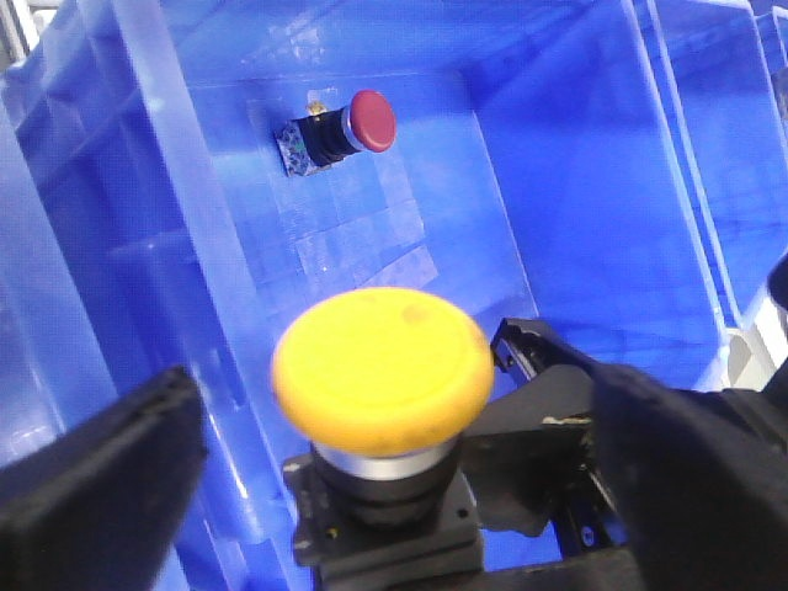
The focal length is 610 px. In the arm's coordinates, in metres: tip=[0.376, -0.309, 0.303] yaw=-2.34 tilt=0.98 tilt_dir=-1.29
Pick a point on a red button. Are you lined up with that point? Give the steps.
Red button: pixel (371, 120)
Spot straight below the gripper: (392, 443)
Error right in the picture ~ 0.090 m, ignoring height (the point only appears left of the landing spot because of the viewpoint)
Error up in the picture ~ 0.214 m
Picture right, in the arm's axes = (cos(yaw), sin(yaw)) = (cos(-2.34), sin(-2.34)) = (-0.696, -0.718)
Picture up, in the arm's axes = (-sin(yaw), cos(yaw)) = (0.718, -0.696)
Move = error right * picture right + error up * picture up = 0.090 * (-0.696, -0.718) + 0.214 * (0.718, -0.696) = (0.091, -0.214) m
Target = tip + move = (0.376, -0.309) + (0.091, -0.214) = (0.467, -0.523) m
Length of the move = sqrt(0.091**2 + (-0.214)**2) = 0.233 m
Lined up (within 0.02 m)? 0.233 >= 0.02, so no
